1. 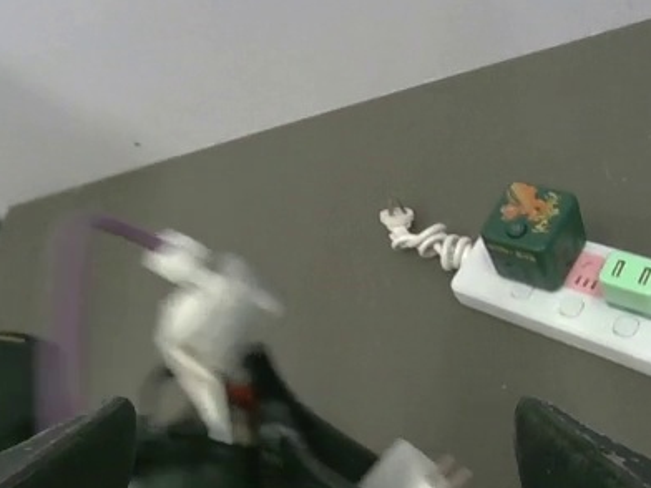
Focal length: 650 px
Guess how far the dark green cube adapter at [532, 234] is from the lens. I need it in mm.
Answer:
465 millimeters
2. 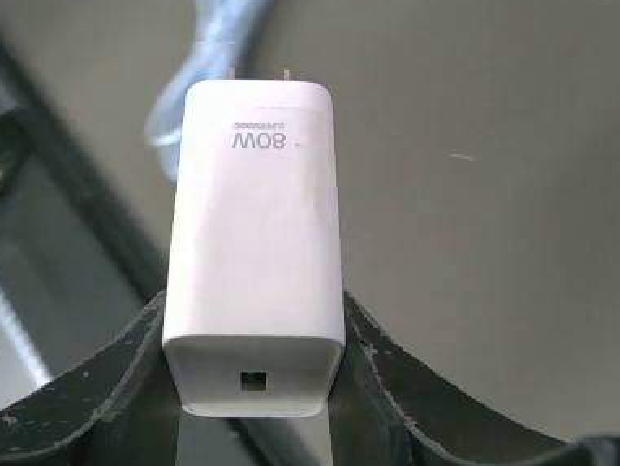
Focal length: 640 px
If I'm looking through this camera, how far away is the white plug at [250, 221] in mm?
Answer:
116 millimeters
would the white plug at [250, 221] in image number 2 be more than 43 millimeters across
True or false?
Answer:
False
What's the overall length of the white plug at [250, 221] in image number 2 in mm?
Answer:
71 millimeters
